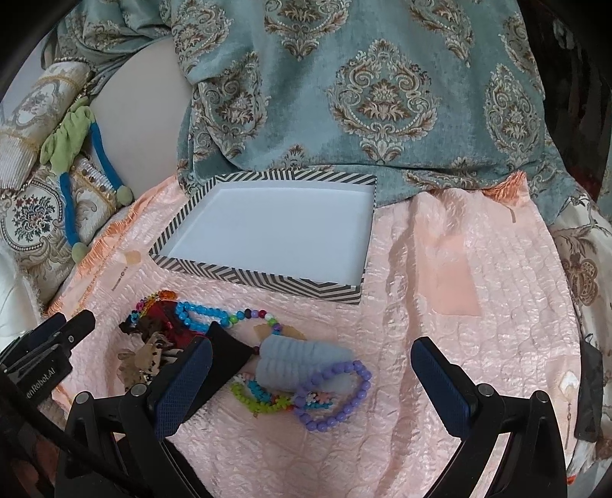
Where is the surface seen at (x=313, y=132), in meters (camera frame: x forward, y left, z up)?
(0.398, -0.011, 0.268)

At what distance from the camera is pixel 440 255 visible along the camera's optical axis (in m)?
0.284

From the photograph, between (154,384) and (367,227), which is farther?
(367,227)

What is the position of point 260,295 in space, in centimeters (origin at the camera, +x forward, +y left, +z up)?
(28.2, 5.8, -2.9)

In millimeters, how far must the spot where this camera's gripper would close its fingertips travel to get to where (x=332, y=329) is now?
117

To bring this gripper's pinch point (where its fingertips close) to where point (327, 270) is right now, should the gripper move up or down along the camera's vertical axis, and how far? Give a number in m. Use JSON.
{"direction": "up", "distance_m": 0.038}

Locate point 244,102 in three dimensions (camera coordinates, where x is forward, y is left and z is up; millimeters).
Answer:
(402, 138, 368)

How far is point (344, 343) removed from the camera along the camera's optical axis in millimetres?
228

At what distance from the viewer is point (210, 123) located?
0.388 metres

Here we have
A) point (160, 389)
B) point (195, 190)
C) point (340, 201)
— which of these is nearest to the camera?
point (160, 389)

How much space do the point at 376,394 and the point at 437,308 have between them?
0.384 ft

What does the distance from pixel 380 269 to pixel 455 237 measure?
0.434 ft

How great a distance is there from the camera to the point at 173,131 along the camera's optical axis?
48.4cm

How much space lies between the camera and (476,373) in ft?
0.579

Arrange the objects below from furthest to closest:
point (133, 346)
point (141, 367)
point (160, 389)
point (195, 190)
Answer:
1. point (195, 190)
2. point (133, 346)
3. point (141, 367)
4. point (160, 389)

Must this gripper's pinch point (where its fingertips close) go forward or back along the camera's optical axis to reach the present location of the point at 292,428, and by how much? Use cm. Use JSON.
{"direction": "forward", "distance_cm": 4.6}

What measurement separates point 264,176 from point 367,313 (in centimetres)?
31.7

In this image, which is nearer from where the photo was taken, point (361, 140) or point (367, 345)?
point (367, 345)

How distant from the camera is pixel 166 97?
408mm

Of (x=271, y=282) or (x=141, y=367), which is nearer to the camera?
(x=141, y=367)

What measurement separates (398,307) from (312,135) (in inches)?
13.97

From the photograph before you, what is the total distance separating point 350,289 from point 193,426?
216mm

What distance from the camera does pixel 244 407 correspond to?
0.192 meters

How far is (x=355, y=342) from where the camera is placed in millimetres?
227

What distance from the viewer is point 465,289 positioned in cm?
24.4

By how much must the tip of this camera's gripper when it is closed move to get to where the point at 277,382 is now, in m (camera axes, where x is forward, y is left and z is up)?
(0.054, 0.027, -0.056)

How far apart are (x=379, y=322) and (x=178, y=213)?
1.226ft
